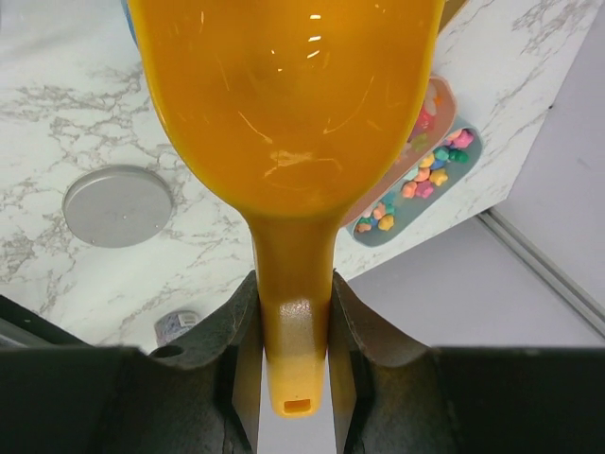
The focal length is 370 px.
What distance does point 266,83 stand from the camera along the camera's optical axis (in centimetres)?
7.8

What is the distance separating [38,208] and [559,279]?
75.9cm

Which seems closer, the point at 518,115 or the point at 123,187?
the point at 123,187

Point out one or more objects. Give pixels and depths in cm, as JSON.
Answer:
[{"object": "round metal lid", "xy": [118, 206], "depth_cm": 31.1}]

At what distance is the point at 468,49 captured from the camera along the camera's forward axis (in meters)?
0.38

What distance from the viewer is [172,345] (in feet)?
0.25

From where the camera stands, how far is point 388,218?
0.50 metres

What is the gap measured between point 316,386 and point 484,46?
0.40 metres

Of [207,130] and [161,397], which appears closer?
[161,397]

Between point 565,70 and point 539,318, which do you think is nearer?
point 565,70

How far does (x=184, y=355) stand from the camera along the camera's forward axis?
0.223 ft

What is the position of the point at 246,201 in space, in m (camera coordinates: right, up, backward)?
(-0.013, 0.006, -0.088)

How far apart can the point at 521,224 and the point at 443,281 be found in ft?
0.60

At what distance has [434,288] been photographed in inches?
26.86

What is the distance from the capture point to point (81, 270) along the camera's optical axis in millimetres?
358

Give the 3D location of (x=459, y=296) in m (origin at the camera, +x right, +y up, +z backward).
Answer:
(0.288, -0.124, -0.666)

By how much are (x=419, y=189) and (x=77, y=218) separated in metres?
0.39

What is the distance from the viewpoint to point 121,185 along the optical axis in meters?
0.30
